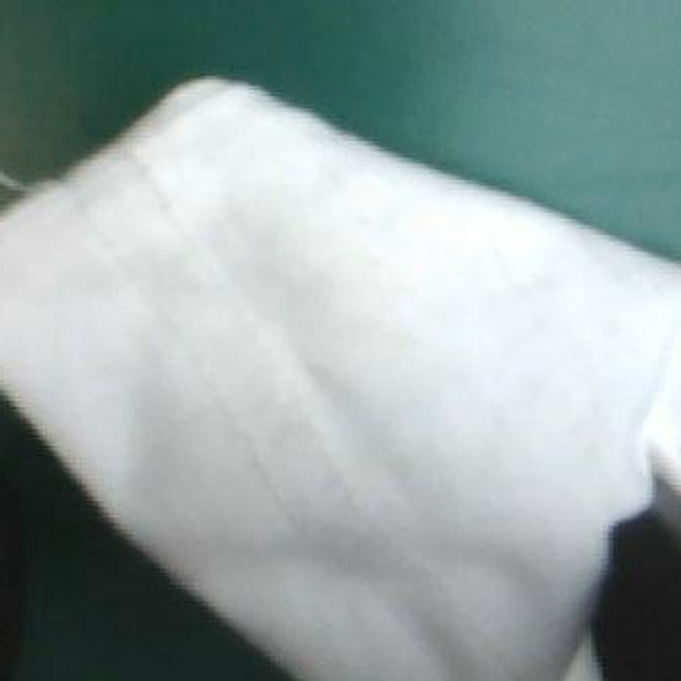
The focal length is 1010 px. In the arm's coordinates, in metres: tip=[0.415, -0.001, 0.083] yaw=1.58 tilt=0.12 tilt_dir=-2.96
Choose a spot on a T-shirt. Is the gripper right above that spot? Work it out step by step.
T-shirt: pixel (338, 367)
Going straight down, the gripper lands at: (319, 542)
Error right in the picture ≈ 0.003 m
Error up in the picture ≈ 0.024 m
Picture right, in the arm's axes = (cos(yaw), sin(yaw)) = (cos(1.58), sin(1.58)) = (-0.009, 1.000)
Picture up, in the arm's axes = (-sin(yaw), cos(yaw)) = (-1.000, -0.009)
Move = error right × picture right + error up × picture up = 0.003 × (-0.009, 1.000) + 0.024 × (-1.000, -0.009) = (-0.024, 0.003) m
Target = tip + move = (0.415, -0.001) + (-0.024, 0.003) = (0.391, 0.002) m
Distance to move = √((-0.024)² + 0.003²) = 0.024 m
Lined up (within 0.02 m)? 0.024 ≥ 0.02, so no
